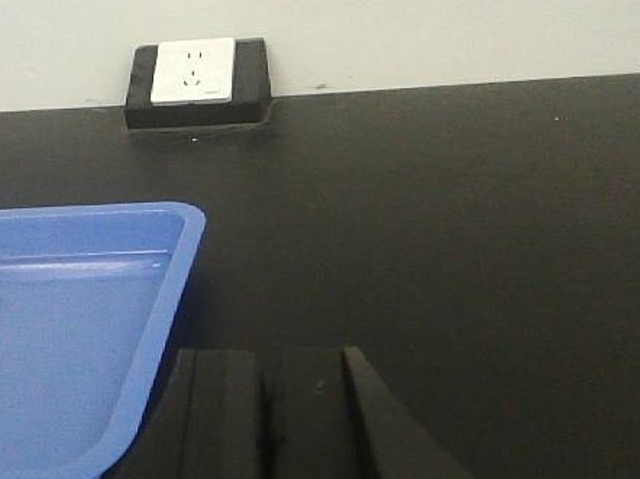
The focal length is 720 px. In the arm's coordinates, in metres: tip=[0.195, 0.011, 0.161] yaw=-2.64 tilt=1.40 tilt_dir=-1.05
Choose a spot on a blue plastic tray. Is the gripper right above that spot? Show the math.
Blue plastic tray: pixel (36, 381)
Spot straight below the gripper: below the picture
Offset right in the picture ≈ -0.142 m
Offset up in the picture ≈ 0.202 m
Picture right, in the arm's axes = (cos(yaw), sin(yaw)) = (cos(-2.64), sin(-2.64)) = (-0.877, -0.481)
Picture up, in the arm's axes = (-sin(yaw), cos(yaw)) = (0.481, -0.877)
Move = offset right * picture right + offset up * picture up = -0.142 * (-0.877, -0.481) + 0.202 * (0.481, -0.877) = (0.222, -0.109) m
Target = tip + move = (0.195, 0.011) + (0.222, -0.109) = (0.417, -0.098) m
Length of the move = sqrt(0.222^2 + (-0.109)^2) = 0.247 m
Lined up (within 0.02 m)? 0.247 >= 0.02, so no
